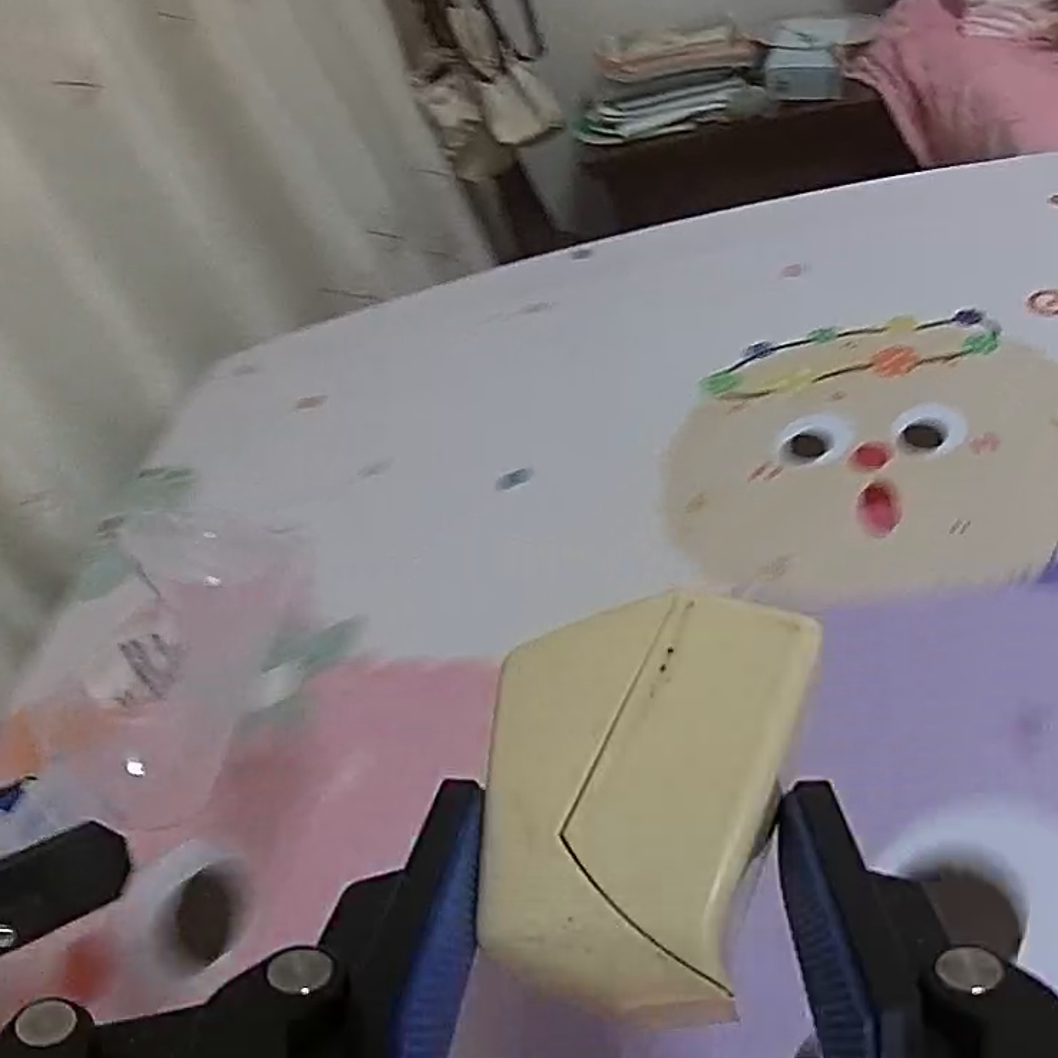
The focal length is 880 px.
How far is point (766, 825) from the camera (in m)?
0.121
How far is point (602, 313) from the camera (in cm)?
44.7
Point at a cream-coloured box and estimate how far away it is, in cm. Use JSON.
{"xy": [650, 800], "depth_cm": 11.7}
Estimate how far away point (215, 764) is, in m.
0.311
